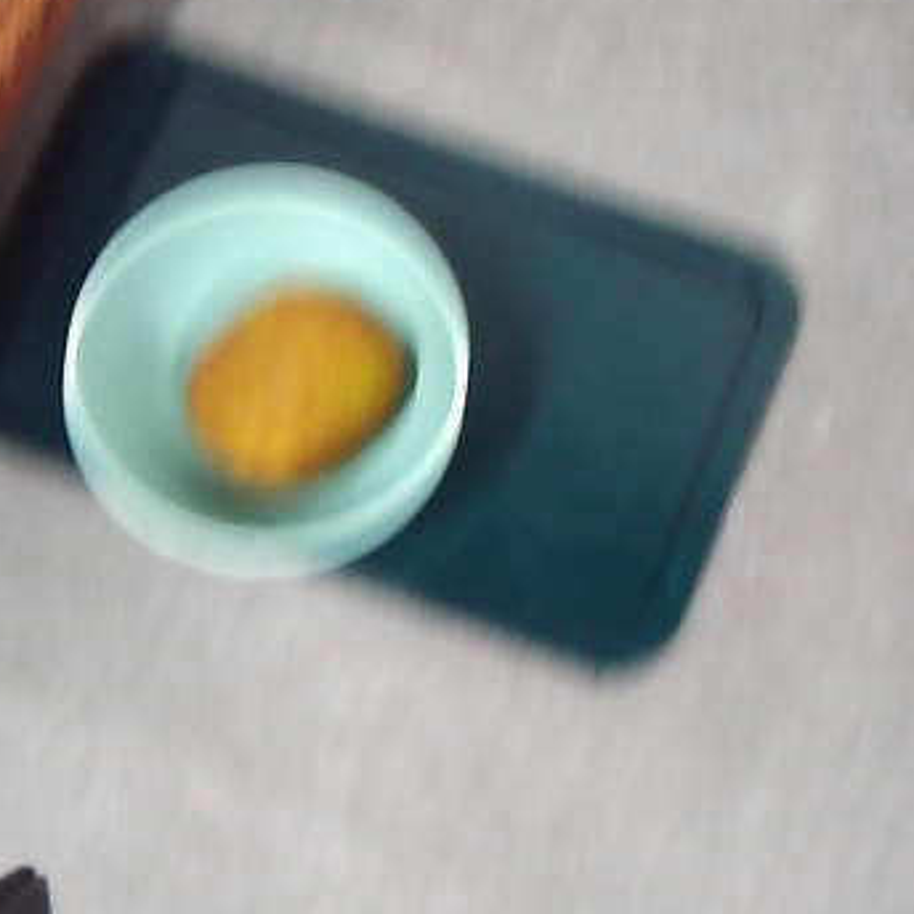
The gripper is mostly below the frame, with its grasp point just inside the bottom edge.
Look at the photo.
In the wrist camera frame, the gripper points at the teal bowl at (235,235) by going up.
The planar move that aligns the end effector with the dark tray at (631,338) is 2 in to the right and 0 in up.
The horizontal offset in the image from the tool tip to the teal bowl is 3 in to the left.
